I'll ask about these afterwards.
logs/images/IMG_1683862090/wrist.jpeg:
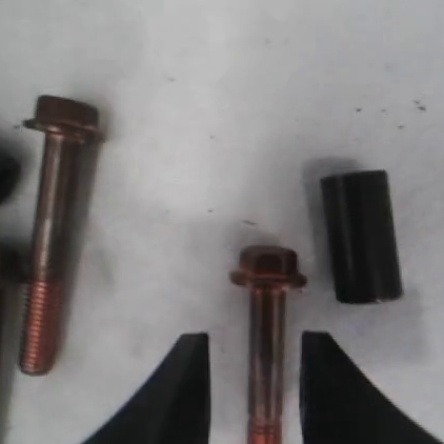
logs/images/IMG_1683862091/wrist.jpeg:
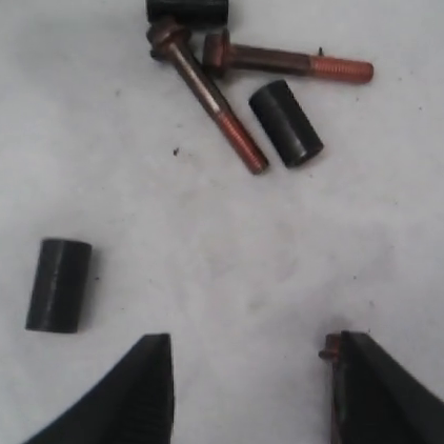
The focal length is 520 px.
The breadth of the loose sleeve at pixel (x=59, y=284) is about 18 mm.
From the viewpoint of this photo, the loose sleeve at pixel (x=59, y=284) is 188 mm away.
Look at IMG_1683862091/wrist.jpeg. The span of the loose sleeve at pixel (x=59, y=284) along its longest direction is 33 mm.
